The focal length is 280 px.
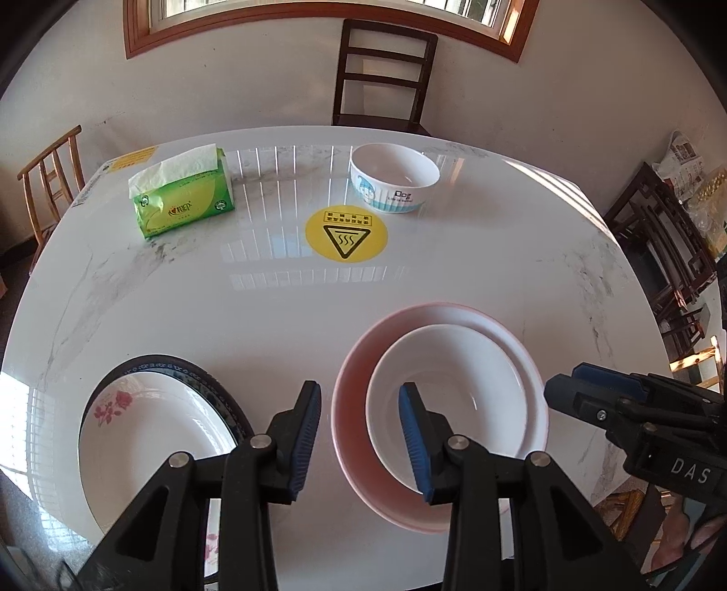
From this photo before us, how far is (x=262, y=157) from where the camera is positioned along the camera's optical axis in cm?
39.0

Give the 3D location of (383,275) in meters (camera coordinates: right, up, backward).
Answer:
(0.027, 0.041, -0.295)

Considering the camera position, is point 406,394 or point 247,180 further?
point 247,180

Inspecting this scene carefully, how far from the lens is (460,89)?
2.626 ft

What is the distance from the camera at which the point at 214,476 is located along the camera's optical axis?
63 millimetres

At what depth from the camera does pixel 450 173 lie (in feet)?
1.411

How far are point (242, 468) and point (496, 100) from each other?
138.4 centimetres

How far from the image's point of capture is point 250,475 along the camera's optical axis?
0.198ft

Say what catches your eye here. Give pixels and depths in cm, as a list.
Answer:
- white bowl (446, 390): 21.1 cm
- pink bowl (352, 400): 15.3 cm
- dark-rimmed plate (200, 377): 18.9 cm
- white flowered plate (145, 437): 17.5 cm
- green tissue pack (183, 197): 26.3 cm
- table (454, 257): 32.4 cm

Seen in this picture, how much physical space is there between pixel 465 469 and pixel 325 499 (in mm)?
169

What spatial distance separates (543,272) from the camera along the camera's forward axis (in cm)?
34.0

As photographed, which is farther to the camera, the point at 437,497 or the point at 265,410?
the point at 265,410

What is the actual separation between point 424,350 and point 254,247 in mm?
220

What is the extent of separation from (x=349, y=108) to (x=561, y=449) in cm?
117.2

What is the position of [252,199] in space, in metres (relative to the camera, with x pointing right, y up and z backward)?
(-0.143, 0.156, -0.335)

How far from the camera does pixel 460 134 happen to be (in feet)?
3.264

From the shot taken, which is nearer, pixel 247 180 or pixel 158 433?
pixel 158 433

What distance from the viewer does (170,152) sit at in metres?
0.396
